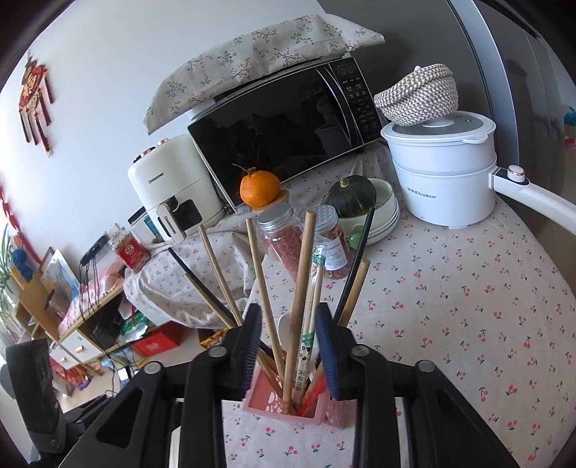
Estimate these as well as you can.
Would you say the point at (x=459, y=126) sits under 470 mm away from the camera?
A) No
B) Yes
B

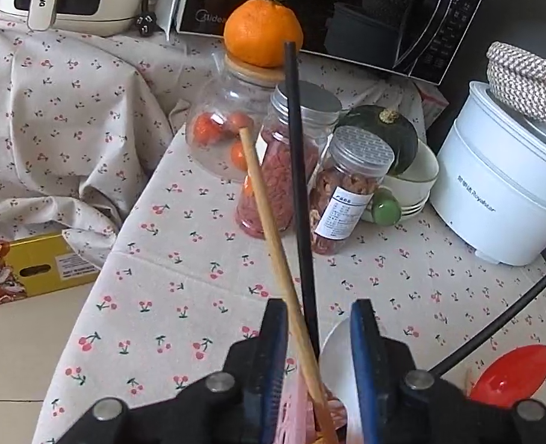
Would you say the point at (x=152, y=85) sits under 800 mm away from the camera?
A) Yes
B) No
A

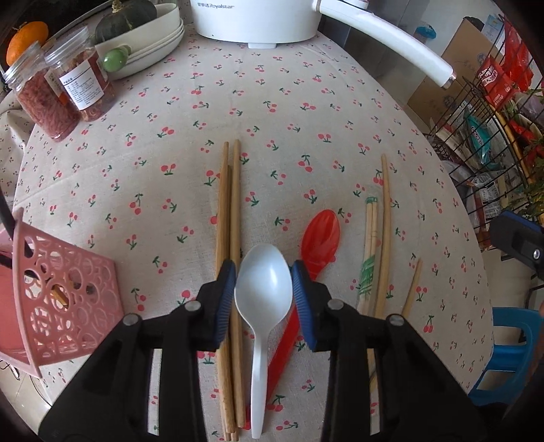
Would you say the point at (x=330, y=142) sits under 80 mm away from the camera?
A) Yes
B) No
B

